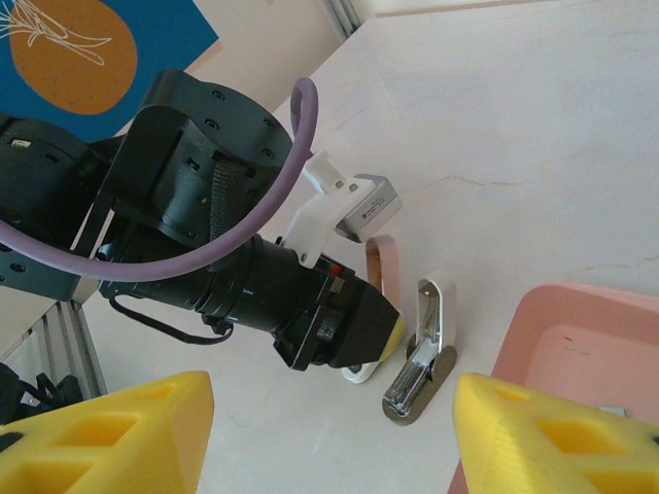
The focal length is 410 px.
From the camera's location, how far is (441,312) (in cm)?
25.6

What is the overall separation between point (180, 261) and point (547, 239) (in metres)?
0.275

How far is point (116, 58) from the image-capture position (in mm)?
603

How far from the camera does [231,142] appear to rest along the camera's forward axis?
167 mm

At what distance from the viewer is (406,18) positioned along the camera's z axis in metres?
0.673

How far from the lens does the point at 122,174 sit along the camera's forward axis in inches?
6.99

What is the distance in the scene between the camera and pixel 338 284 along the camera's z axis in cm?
24.1

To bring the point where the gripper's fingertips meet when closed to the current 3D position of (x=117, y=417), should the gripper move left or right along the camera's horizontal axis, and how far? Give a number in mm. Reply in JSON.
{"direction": "left", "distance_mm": 39}

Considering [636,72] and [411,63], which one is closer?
[636,72]

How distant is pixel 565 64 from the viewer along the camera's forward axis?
0.415 metres

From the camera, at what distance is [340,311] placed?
245mm

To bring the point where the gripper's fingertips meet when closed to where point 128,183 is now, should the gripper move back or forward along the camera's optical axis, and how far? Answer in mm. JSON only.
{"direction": "forward", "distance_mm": 87}

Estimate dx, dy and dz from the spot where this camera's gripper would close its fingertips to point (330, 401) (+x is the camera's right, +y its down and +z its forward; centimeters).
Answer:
(0.1, 8.8, 22.3)

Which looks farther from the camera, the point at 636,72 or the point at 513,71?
the point at 513,71

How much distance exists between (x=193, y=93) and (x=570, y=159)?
1.036ft

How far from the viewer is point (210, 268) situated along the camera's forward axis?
213 mm

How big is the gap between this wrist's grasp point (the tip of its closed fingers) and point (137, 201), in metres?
0.140

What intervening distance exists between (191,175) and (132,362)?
15.13 inches

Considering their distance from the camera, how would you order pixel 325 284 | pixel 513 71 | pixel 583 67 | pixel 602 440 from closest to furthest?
pixel 602 440
pixel 325 284
pixel 583 67
pixel 513 71

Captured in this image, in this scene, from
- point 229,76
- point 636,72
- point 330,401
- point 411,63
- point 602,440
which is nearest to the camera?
point 602,440

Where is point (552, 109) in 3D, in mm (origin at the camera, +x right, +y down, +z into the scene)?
(217, -133, 387)

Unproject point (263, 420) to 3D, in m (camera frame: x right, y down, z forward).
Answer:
(-0.054, 0.145, 0.338)

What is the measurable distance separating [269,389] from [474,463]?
0.962ft

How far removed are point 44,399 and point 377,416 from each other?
0.403 metres

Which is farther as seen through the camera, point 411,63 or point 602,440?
point 411,63

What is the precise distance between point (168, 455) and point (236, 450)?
0.296 m

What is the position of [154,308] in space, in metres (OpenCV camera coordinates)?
(-0.222, 0.079, 0.519)
